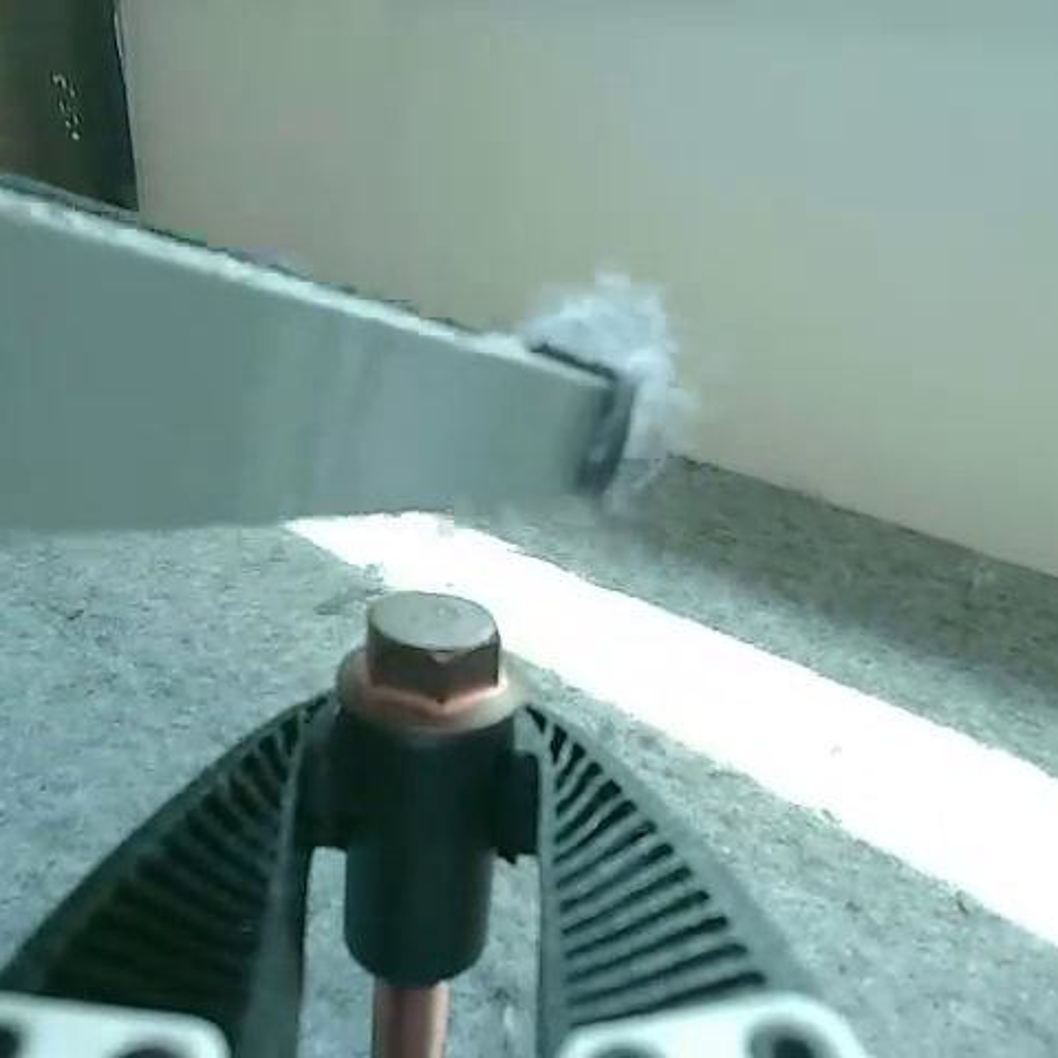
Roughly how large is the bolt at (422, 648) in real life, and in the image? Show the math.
Physical size ≈ 1.5 cm
Edge pixels: (366, 648), (499, 648)
Size in the image = 499 - 366 = 133 px
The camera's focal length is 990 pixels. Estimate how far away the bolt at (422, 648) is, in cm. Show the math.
Depth = focal length × physical size / size in the image = 990 × 1.5 / 133 = 11.2 cm
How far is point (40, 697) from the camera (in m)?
0.329
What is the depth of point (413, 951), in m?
0.121
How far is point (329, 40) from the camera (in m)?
0.573
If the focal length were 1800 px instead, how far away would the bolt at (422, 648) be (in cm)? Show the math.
Depth = focal length × physical size / size in the image = 1800 × 1.5 / 133 = 20.3 cm
